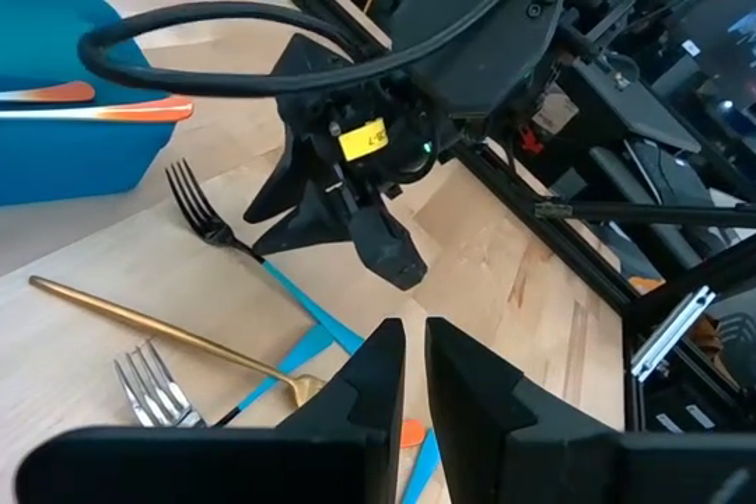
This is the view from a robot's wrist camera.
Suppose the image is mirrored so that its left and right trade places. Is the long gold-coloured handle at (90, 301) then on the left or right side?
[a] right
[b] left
[a]
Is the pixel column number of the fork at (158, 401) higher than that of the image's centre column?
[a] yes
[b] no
[b]
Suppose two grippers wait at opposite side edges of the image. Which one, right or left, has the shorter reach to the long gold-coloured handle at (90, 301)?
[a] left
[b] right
[a]
